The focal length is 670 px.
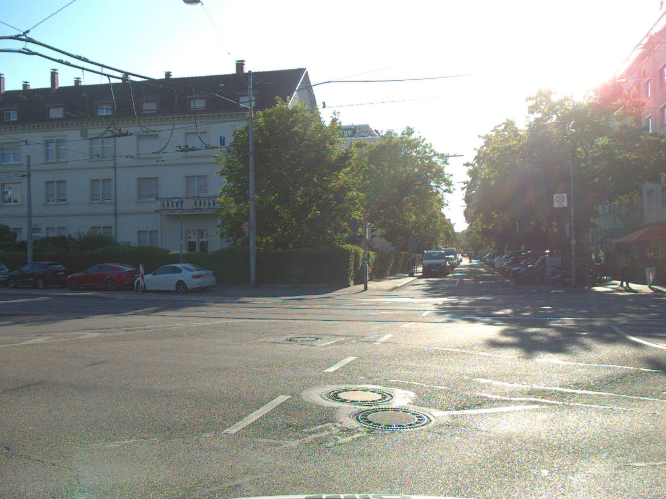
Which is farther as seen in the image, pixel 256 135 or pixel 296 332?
pixel 256 135

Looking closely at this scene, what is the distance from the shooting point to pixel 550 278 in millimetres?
36215

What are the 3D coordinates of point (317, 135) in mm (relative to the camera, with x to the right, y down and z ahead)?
(-883, -6256, 38654)

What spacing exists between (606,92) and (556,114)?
9.18 feet

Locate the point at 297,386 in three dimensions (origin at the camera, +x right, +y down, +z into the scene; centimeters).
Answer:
(-39, 144, 744)

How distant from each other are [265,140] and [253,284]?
8.41 metres

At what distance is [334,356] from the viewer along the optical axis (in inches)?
383

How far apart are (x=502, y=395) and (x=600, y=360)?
2.92 metres

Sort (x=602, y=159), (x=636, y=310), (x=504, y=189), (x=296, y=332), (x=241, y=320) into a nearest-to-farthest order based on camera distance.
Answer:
(x=296, y=332) → (x=241, y=320) → (x=636, y=310) → (x=602, y=159) → (x=504, y=189)

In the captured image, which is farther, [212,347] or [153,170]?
[153,170]

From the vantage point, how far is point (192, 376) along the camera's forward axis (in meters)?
8.12

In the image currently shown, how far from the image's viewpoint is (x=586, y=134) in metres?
35.1

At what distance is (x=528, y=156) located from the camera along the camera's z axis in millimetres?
34074

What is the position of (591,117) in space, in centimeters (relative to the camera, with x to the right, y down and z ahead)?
(1350, -660, 3532)

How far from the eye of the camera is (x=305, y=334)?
12949mm

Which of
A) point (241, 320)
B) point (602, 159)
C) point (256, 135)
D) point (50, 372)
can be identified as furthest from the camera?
point (256, 135)

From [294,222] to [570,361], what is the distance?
33.5m

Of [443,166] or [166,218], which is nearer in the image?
[166,218]

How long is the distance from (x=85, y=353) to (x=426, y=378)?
17.6ft

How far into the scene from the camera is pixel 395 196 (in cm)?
7163

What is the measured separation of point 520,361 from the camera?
31.0 feet

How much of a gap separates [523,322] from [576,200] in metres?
22.1

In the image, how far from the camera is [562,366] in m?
9.13
